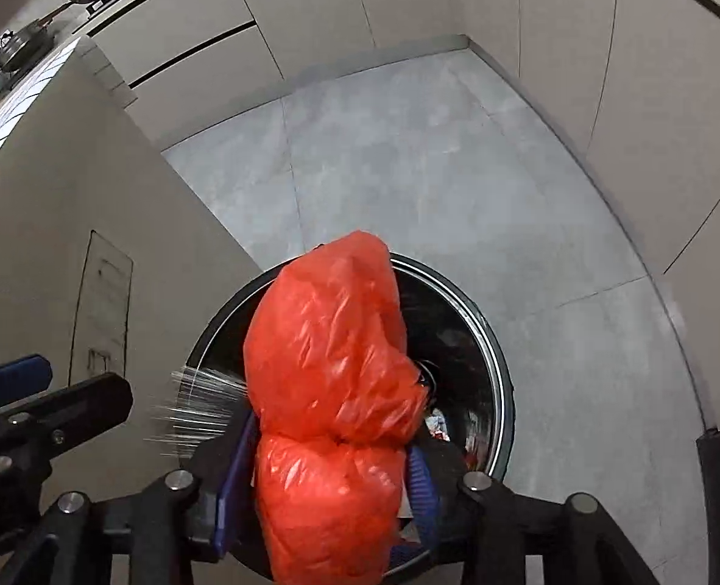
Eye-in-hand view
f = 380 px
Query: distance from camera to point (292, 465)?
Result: Maybe 3.1 inches.
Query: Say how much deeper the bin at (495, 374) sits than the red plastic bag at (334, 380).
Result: I'd say 5.3 inches.
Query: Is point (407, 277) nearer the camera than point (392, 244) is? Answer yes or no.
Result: yes
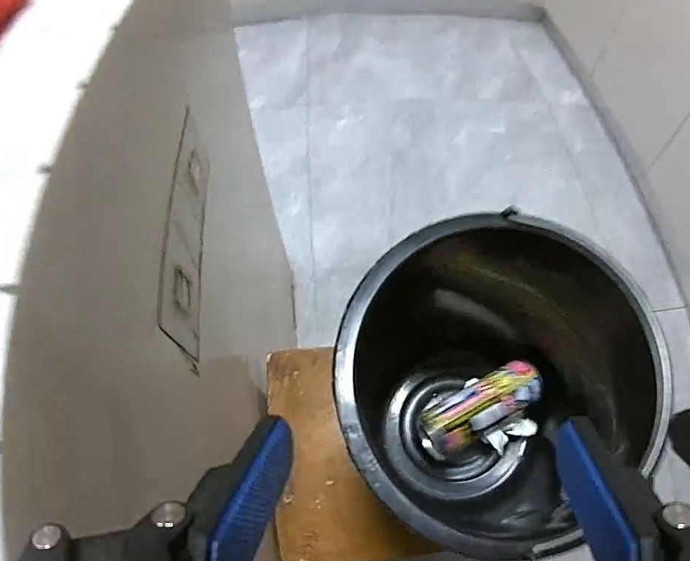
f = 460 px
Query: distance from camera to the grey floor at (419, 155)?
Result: Maybe 48.4 inches.
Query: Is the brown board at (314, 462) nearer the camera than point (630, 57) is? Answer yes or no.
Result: yes
